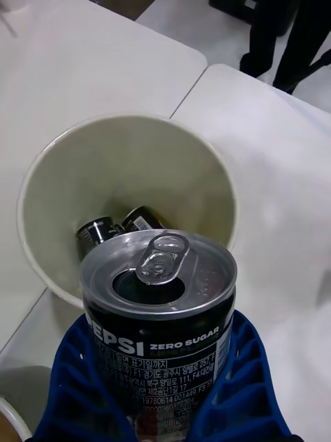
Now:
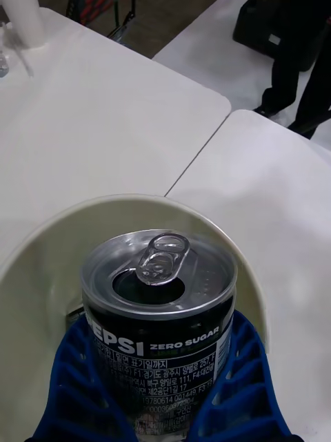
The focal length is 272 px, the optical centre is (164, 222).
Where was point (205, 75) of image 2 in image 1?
[184, 43]
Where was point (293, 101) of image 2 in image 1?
[270, 67]
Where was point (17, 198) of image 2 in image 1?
[17, 151]
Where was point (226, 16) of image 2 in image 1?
out of view
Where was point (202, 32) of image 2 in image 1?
out of view
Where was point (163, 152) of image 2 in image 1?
[148, 105]
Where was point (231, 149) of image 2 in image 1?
[209, 100]
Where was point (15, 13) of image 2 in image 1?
out of view
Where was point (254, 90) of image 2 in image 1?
[233, 57]
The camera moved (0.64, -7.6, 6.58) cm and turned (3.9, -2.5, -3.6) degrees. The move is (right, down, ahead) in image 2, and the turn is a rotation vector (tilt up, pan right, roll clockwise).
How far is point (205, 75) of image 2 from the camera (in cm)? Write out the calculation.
Match in image 1: (184, 43)
Lens distortion: small
Corrected for the turn = (184, 43) rotated by (-3.9, 2.5, 3.6) degrees = (205, 70)
Shift in y = 70 − 75 = -5 px, too small to triangulate
Depth ≈ 176.7 cm
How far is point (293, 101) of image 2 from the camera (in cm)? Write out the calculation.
Match in image 1: (270, 67)
Lens distortion: small
Corrected for the turn = (270, 67) rotated by (-3.9, 2.5, 3.6) degrees = (289, 95)
Shift in y = 95 − 101 = -6 px, too small to triangulate
Depth ≈ 166.1 cm
